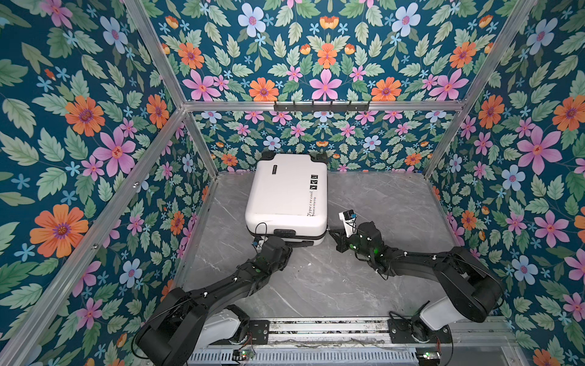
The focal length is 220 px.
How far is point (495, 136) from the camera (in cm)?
82.1
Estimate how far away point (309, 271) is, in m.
0.892
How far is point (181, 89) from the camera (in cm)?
90.5
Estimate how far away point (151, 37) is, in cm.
74.3
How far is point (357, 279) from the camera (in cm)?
86.6
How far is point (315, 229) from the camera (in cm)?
81.6
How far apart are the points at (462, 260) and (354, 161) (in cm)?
79.5
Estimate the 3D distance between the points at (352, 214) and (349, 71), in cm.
54.2
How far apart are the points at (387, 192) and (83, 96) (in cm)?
114.8
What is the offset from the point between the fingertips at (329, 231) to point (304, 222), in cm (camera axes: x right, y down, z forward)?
-9.5, -4.4, -7.9
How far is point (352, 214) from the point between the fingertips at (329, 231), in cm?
14.6
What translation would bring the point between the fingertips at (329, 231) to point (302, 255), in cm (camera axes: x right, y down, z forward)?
-10.6, 10.8, 5.5
